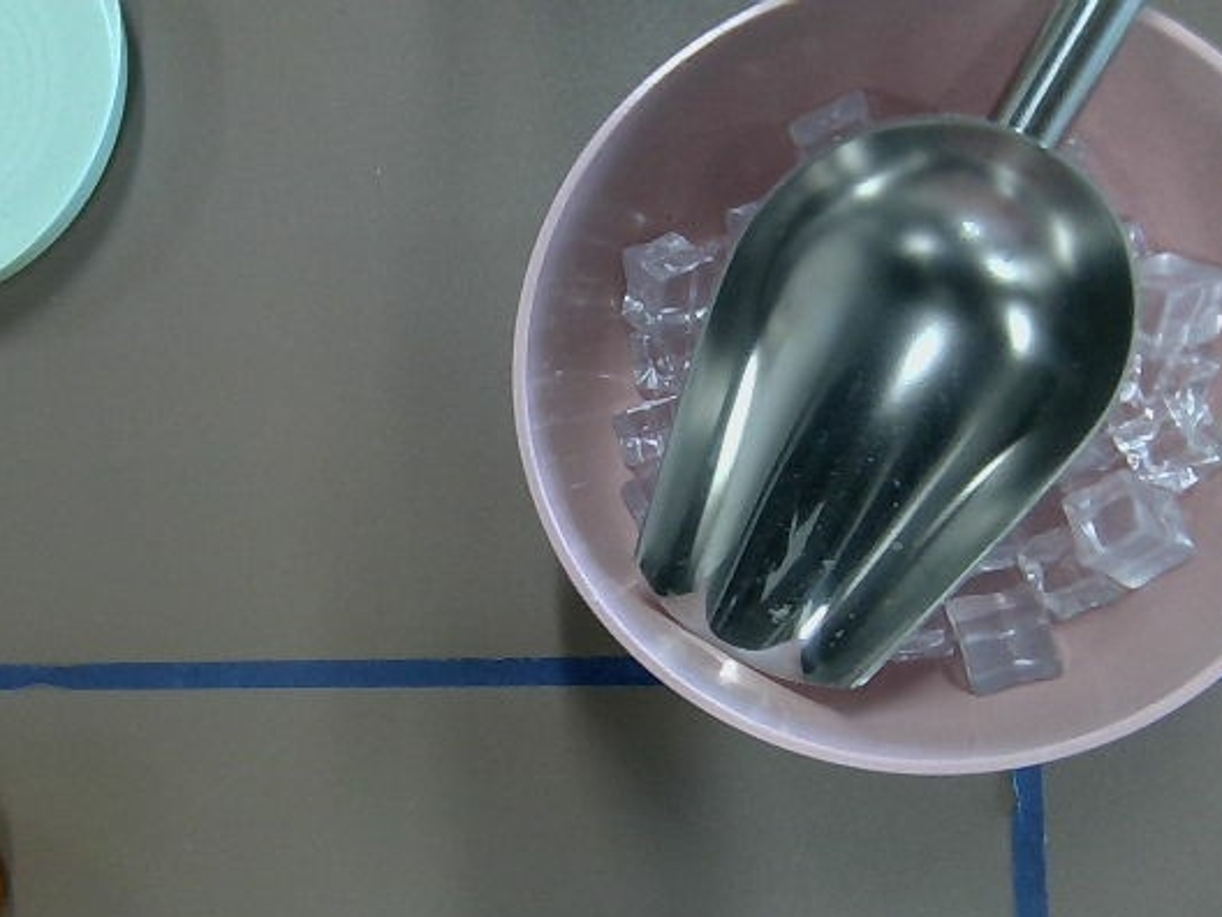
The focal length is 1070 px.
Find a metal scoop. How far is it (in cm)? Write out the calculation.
Location: (919, 336)
Endpoints: (769, 198), (1077, 447)
Apparent span = √((1077 − 769)² + (447 − 198)²) = 396 px
Actual span ≈ 9.6 cm
Distance from the camera = focal length × actual span / apparent span = 1070 × 9.6 / 396 = 25.9 cm
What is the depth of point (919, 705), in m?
0.295
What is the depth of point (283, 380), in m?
0.391
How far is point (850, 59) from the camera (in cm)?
29.8
